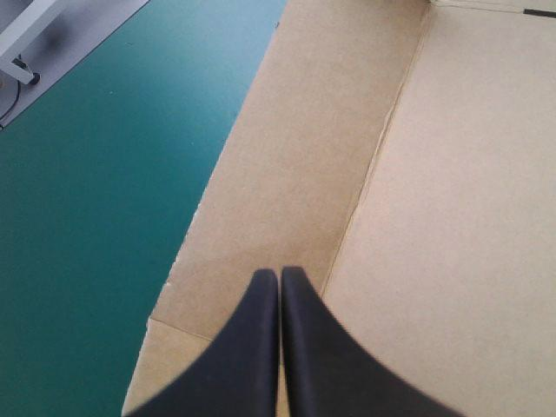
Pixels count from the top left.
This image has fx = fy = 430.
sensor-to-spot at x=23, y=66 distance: 200.6 cm
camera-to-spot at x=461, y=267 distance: 26.1 cm
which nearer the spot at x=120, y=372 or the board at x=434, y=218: The board at x=434, y=218
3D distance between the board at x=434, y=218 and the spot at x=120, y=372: 25.2 cm
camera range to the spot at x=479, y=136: 28.0 cm
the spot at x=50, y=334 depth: 35.7 cm
